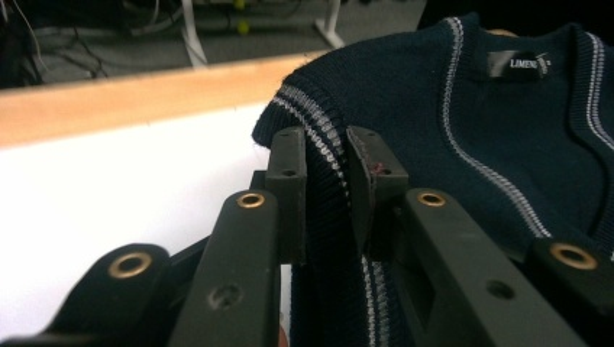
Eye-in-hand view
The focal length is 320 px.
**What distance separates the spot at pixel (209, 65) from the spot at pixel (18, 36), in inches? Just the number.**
30

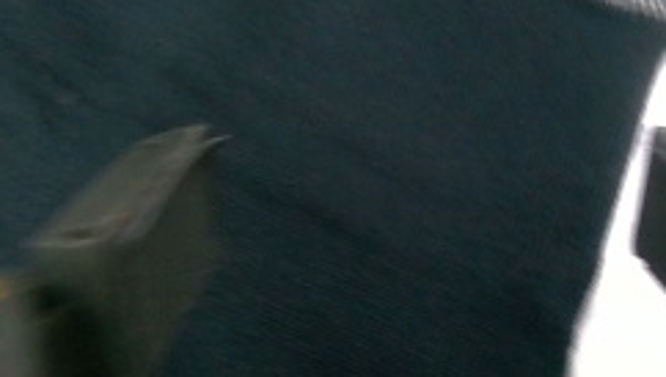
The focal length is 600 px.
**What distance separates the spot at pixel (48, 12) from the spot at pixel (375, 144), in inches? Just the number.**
4

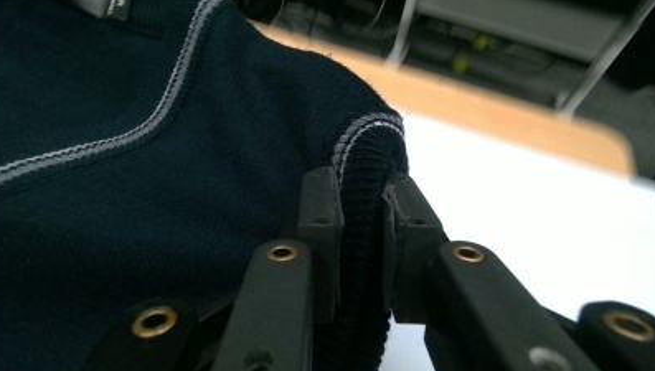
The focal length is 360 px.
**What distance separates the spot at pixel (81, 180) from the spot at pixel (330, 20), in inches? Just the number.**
73

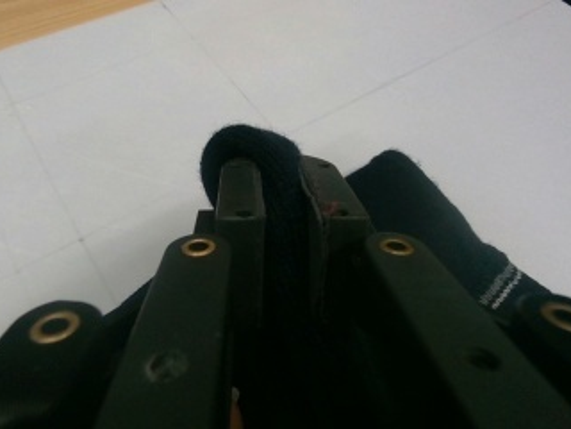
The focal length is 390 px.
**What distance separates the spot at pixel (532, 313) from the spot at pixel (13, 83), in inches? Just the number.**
11

